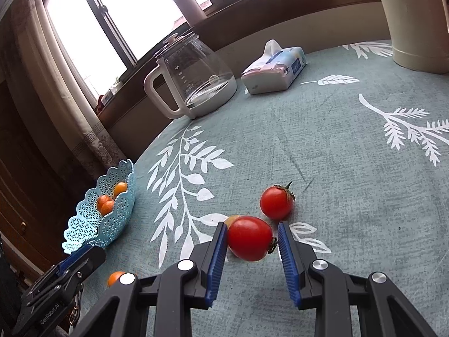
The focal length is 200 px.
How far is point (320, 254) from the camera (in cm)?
13.0
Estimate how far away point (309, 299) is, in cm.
6.3
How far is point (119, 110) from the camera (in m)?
0.782
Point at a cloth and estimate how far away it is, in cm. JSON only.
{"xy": [409, 200], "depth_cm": 11.7}
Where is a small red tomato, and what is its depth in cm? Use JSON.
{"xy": [276, 200], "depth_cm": 15.9}
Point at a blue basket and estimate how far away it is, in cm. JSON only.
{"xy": [88, 226], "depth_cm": 30.0}
